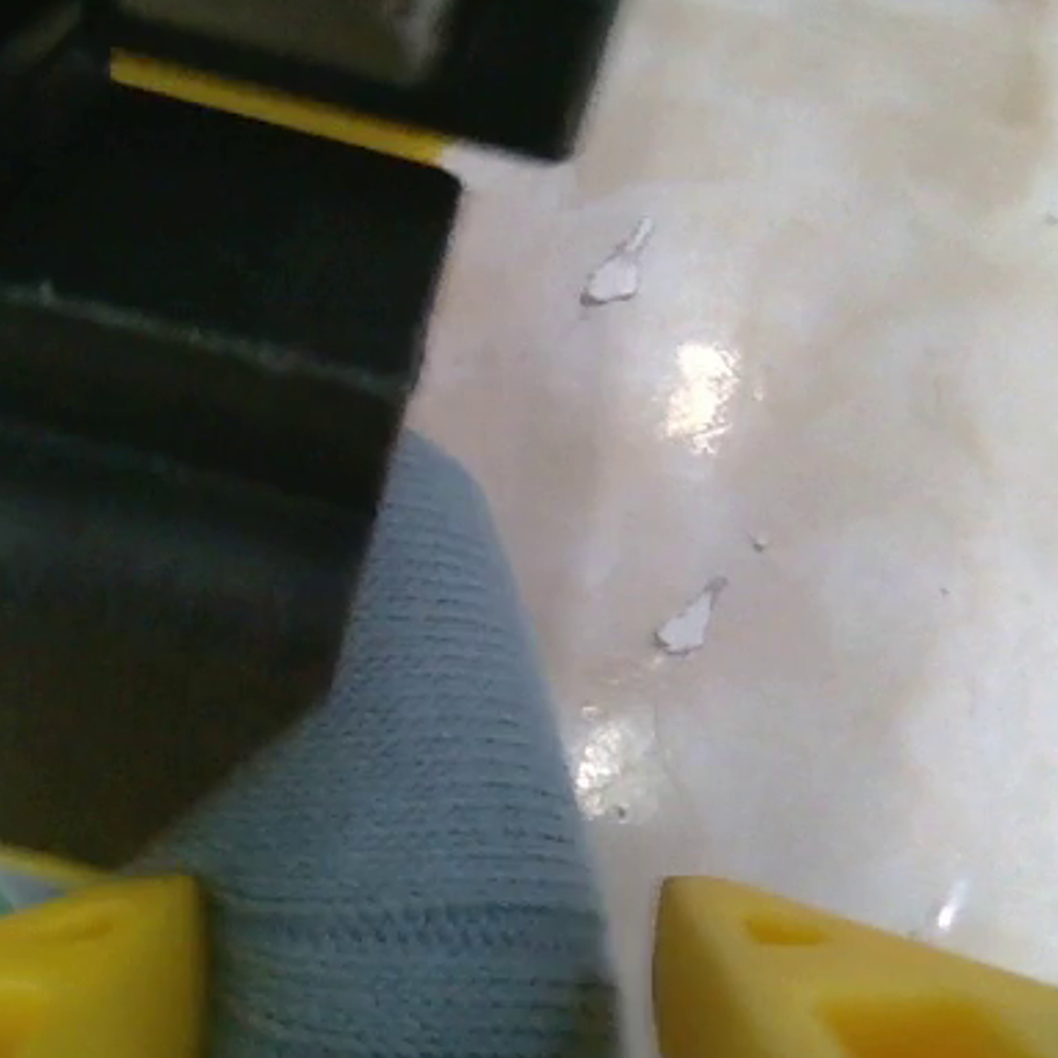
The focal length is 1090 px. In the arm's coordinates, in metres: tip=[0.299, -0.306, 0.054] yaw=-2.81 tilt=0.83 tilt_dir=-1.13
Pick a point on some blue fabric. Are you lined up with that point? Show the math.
Blue fabric: at (415, 984)
Going straight down, the gripper lands at: (433, 927)
Error right in the image ≈ 0.000 m
Error up in the image ≈ -0.004 m
Image right, in the arm's axes = (cos(yaw), sin(yaw)) = (cos(-2.81), sin(-2.81)) = (-0.946, -0.326)
Image up, in the arm's axes = (-sin(yaw), cos(yaw)) = (0.326, -0.946)
Move = error right × image right + error up × image up = 0.000 × (-0.946, -0.326) + (-0.004) × (0.326, -0.946) = (-0.001, 0.004) m
New position = tip + move = (0.299, -0.306) + (-0.001, 0.004) = (0.298, -0.302) m
Distance to move = √((-0.001)² + 0.004²) = 0.004 m
Lined up (within 0.02 m)? 0.004 < 0.02, so yes
